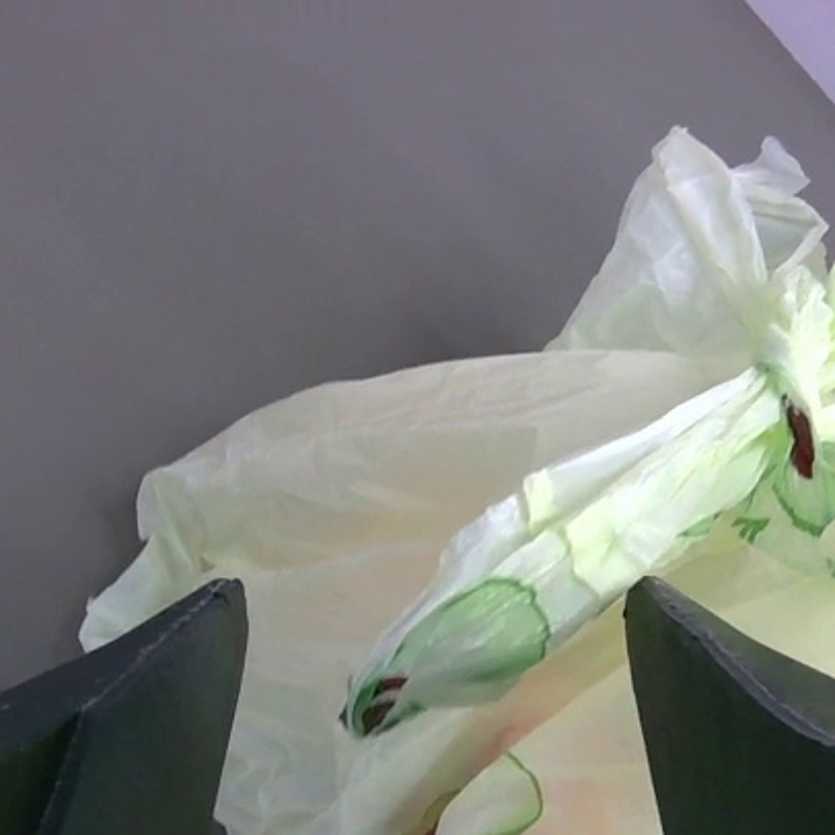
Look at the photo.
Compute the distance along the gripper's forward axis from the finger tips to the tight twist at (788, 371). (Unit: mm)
about 58 millimeters
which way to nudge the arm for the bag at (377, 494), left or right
left
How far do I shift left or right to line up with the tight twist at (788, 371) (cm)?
right 8.1 centimeters
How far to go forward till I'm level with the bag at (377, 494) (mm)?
about 67 millimeters
